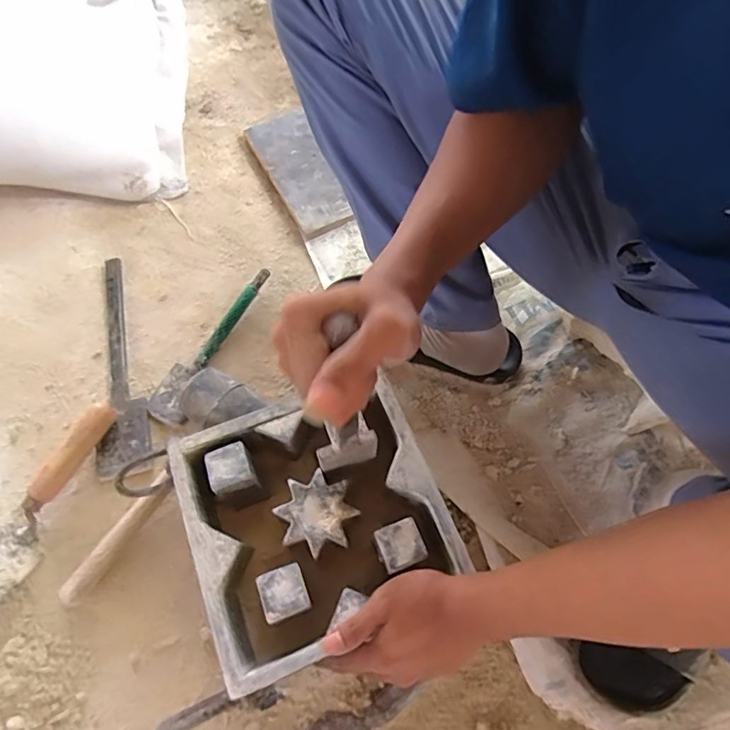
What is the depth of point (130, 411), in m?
0.649
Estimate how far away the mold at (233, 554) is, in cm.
49.0
